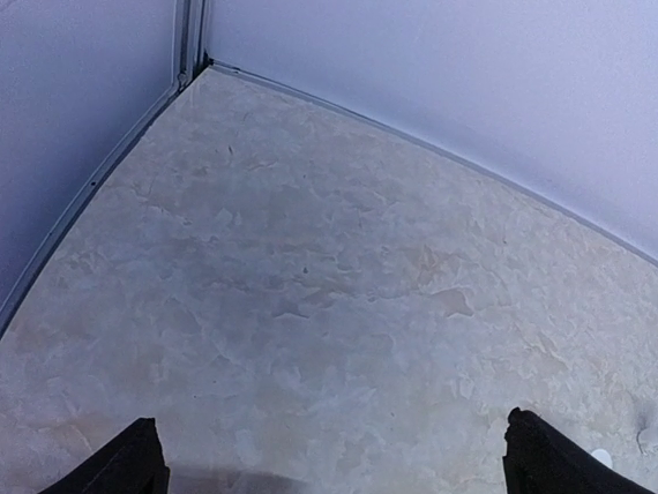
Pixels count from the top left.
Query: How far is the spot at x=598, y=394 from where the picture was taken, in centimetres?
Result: 33.8 cm
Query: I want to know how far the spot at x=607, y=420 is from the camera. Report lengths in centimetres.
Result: 32.3 cm
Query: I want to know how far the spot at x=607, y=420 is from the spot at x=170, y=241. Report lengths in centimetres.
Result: 45.0 cm
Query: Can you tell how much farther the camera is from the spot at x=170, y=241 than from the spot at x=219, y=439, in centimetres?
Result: 6.7 cm
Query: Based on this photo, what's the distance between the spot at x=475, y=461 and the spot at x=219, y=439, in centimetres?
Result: 19.3 cm
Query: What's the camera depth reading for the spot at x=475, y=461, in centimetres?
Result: 27.6 cm
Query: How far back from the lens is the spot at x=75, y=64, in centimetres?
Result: 25.8 cm
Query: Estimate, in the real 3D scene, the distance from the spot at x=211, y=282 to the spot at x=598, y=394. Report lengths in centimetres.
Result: 38.9 cm
